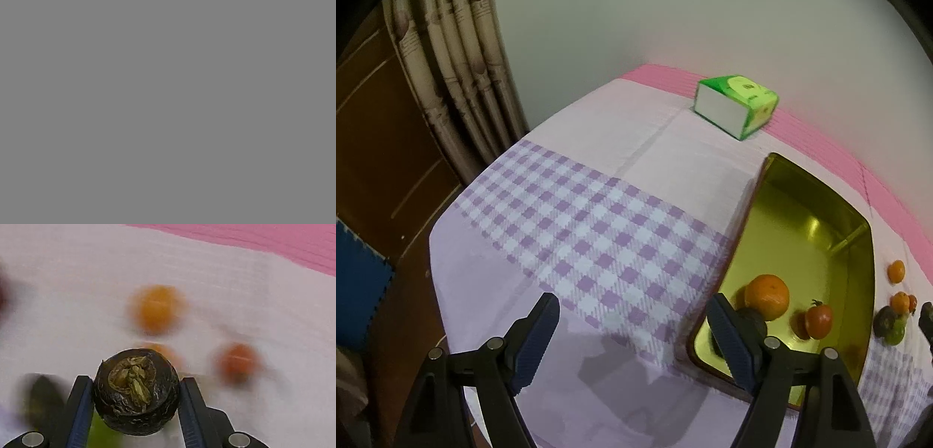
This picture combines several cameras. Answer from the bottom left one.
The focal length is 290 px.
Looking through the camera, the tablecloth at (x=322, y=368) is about 20.1 cm away.
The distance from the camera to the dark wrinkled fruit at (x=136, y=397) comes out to 10.5 cm.
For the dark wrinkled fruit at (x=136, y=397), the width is 3.4 cm.
